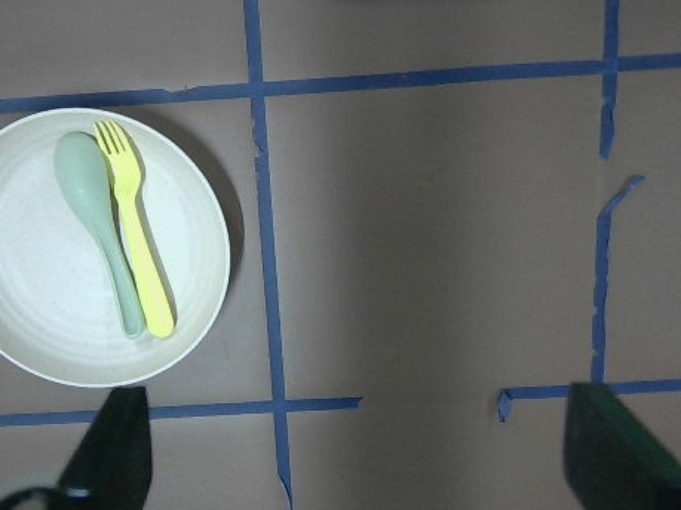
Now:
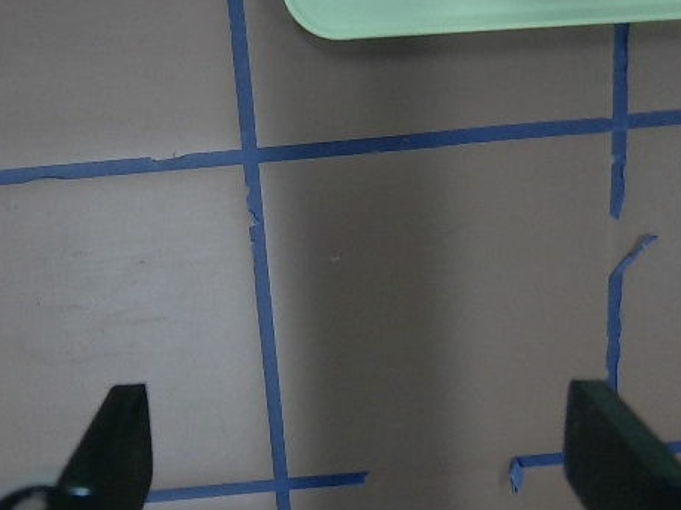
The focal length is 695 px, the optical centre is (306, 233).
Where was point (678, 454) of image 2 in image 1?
[663, 393]
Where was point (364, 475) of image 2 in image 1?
[358, 400]
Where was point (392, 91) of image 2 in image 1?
[392, 29]
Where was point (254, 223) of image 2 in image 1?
[259, 154]
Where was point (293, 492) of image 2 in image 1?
[290, 414]
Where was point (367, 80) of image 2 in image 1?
[368, 19]
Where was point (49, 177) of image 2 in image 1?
[70, 105]
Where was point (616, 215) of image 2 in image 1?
[605, 156]
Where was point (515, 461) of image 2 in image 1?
[503, 393]
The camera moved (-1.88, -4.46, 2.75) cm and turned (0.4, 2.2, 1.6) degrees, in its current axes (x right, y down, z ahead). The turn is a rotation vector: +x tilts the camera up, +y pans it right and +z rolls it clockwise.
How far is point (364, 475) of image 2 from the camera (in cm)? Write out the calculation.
Same point in image 1: (358, 400)
Lens distortion: small
Corrected for the turn = (358, 400) rotated by (-0.4, -2.2, -1.6) degrees = (336, 404)
Shift in y = 404 − 475 = -71 px
Pixels from centre = 404 − 233 = 171 px
Depth = (focal length × move down − pixels from centre × move ahead) / shift = (695 × (-4.46) − 171 × 2.75) / (-71) = (-3099.7 − 470.25) / (-71) = -3569.95 / (-71) = 50.3 cm
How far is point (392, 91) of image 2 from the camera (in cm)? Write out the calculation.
Same point in image 1: (392, 29)
Lens distortion: small
Corrected for the turn = (392, 29) rotated by (-0.4, -2.2, -1.6) degrees = (359, 33)
Shift in y = 33 − 91 = -58 px
Pixels from centre = 33 − 233 = -200 px
Depth = (focal length × move down − pixels from centre × move ahead) / shift = (695 × (-4.46) − (-200) × 2.75) / (-58) = (-3099.7 − (-550)) / (-58) = -2549.7 / (-58) = 44.0 cm
